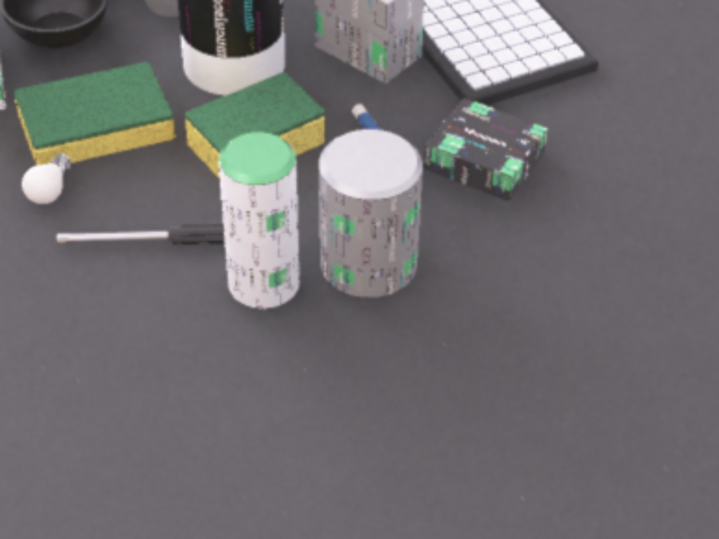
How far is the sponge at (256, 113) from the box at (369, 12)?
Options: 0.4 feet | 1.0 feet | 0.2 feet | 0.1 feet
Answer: 0.4 feet
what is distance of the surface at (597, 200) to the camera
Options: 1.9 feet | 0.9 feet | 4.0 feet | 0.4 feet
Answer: 4.0 feet
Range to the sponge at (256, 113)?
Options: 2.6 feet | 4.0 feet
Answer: 4.0 feet
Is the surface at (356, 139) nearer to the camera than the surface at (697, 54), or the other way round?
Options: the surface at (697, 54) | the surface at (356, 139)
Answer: the surface at (356, 139)
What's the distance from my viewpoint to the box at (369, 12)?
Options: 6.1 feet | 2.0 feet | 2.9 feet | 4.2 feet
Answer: 4.2 feet
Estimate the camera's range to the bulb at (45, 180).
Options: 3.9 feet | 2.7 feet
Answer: 3.9 feet
